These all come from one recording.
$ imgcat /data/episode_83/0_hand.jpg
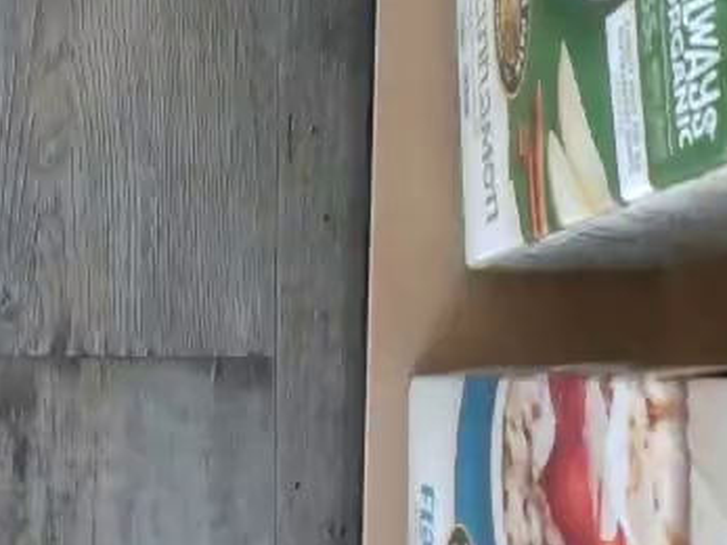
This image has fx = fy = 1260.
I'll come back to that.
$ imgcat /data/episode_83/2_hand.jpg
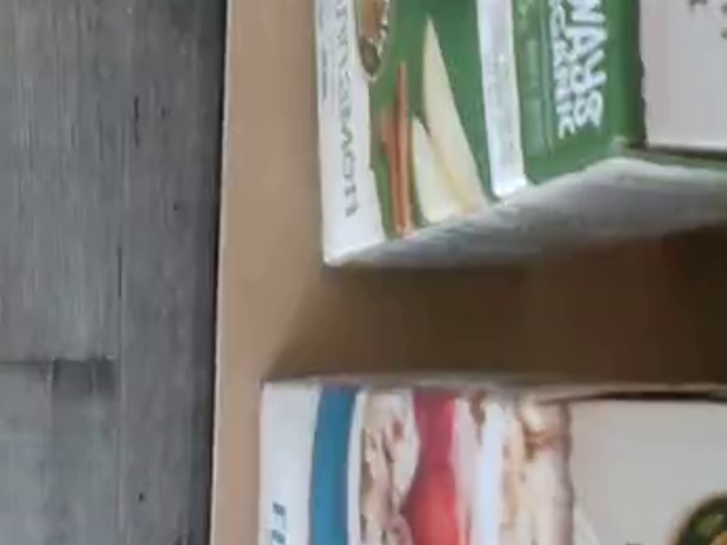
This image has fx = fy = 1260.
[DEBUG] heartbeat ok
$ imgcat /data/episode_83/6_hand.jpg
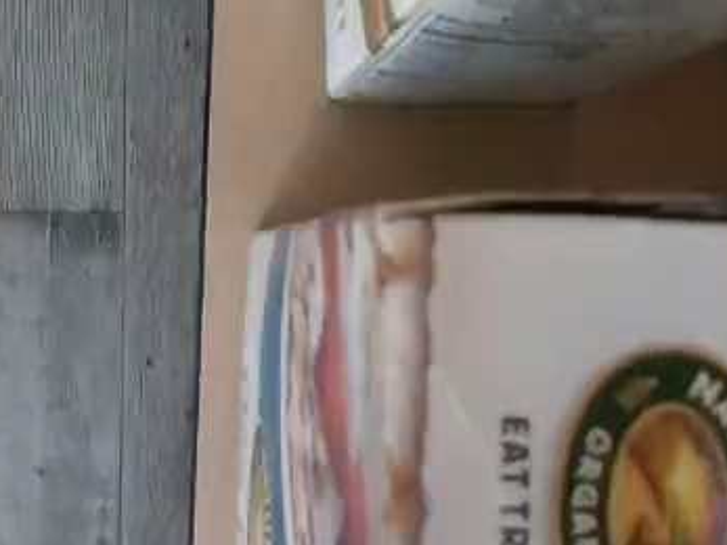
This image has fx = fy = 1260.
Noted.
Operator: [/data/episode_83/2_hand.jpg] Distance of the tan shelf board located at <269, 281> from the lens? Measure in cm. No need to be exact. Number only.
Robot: 37
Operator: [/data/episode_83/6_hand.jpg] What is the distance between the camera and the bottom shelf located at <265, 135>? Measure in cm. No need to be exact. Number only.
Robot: 32
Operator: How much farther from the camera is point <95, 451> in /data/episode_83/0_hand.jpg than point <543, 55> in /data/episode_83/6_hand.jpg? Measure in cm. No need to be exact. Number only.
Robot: 23
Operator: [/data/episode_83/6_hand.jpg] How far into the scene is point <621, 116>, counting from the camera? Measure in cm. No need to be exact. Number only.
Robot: 32
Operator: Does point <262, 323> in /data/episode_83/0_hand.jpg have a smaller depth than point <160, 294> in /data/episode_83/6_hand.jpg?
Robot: no
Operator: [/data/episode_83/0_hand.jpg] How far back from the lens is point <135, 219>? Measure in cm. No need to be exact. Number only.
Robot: 47
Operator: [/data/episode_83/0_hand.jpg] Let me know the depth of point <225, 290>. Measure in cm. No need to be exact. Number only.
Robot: 47
